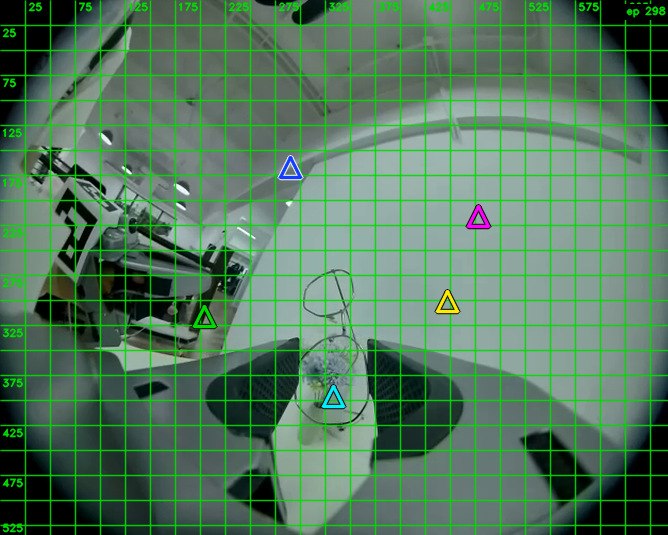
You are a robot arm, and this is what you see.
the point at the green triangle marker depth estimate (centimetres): 168.0
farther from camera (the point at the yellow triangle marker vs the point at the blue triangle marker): point at the blue triangle marker
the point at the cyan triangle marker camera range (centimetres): 40.8
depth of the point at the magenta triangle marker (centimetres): 37.3
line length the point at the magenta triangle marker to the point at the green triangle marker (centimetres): 256.7
